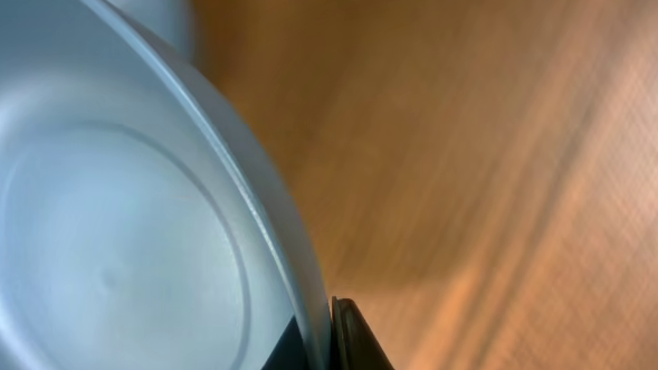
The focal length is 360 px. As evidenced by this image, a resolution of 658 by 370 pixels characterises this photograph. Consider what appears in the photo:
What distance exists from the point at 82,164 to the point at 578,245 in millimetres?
236

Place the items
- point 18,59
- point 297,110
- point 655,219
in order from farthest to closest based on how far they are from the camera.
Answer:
point 297,110 → point 655,219 → point 18,59

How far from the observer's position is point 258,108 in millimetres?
267

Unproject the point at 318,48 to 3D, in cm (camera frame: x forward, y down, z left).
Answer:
(25.7, -9.7, 0.7)

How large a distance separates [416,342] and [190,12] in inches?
11.65

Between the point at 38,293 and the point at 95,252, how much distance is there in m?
0.04

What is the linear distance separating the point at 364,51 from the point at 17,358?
241 millimetres

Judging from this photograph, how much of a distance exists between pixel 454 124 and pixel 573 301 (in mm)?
117

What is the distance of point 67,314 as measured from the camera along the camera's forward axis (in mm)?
144

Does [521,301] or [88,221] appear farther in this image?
[521,301]

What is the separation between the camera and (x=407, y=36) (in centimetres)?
23.7

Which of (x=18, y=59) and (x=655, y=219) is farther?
(x=655, y=219)

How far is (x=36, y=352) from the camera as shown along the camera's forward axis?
14.9 centimetres

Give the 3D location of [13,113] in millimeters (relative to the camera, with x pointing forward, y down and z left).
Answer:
(132, -26, 115)

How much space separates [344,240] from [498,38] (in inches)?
6.21

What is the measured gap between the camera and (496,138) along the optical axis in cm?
21.2

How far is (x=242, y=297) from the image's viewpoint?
0.12 m

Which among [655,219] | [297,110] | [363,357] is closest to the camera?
[363,357]

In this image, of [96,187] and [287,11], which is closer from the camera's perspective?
[96,187]

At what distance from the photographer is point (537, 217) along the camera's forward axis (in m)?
0.20

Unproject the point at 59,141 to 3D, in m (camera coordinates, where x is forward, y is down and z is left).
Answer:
(0.133, -0.016, 0.099)

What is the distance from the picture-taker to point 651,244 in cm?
18.2

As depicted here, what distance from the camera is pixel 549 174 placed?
0.20m
